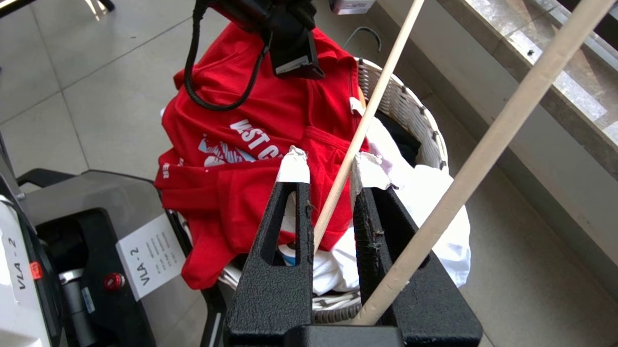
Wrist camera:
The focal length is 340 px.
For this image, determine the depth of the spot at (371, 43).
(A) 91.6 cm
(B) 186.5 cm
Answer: A
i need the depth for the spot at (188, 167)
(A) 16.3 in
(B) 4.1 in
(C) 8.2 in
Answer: A
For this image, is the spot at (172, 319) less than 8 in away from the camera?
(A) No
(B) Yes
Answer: A
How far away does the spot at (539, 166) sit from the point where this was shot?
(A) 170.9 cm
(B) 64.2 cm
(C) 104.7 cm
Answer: B
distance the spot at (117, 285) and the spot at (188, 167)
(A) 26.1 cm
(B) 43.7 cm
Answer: A
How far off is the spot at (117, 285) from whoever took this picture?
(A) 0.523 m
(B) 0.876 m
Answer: A
